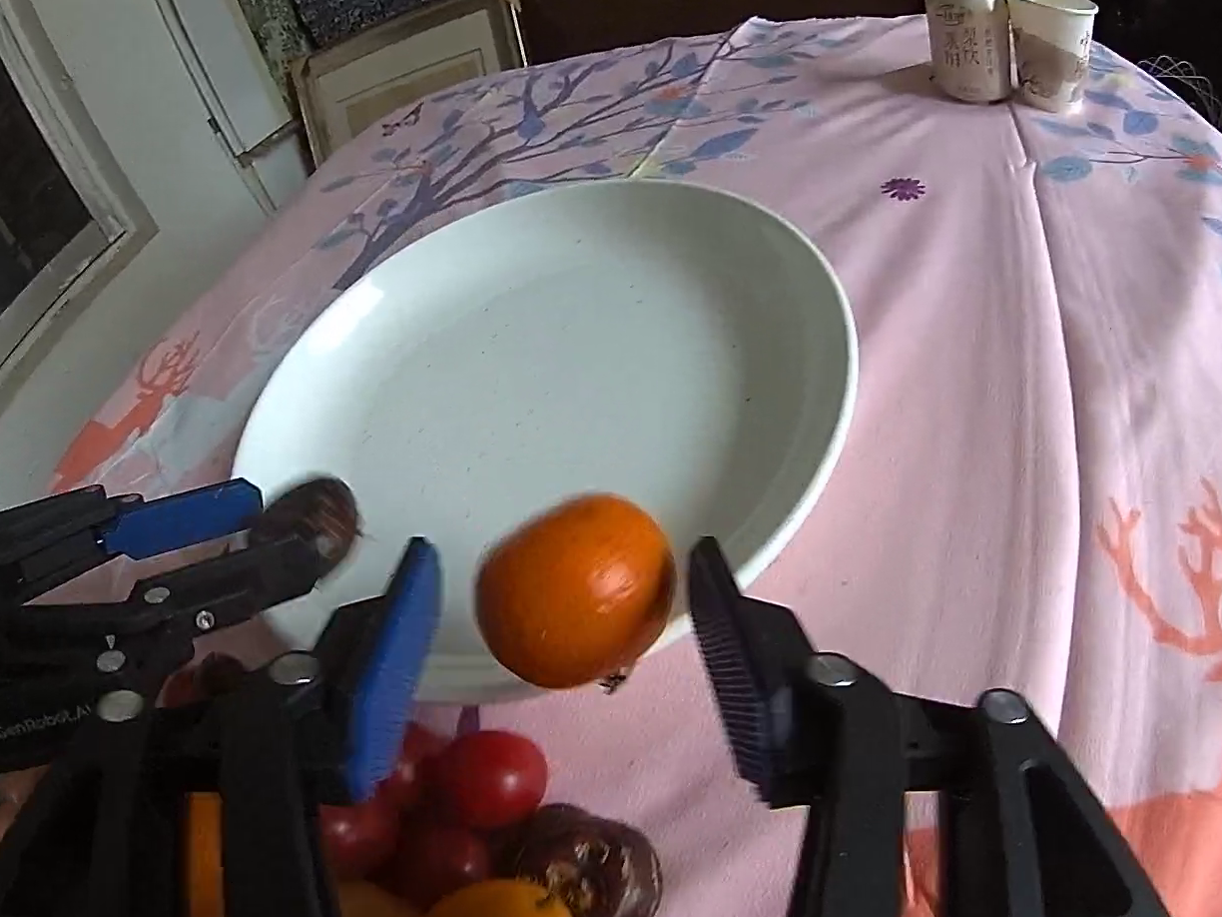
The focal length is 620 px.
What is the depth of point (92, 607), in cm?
10.9
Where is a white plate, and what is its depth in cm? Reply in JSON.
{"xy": [653, 345], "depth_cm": 25.5}
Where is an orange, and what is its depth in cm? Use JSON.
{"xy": [575, 592], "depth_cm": 9.5}
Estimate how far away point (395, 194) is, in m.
0.499
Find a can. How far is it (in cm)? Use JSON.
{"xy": [969, 38], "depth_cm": 30.5}
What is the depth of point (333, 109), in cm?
135.6
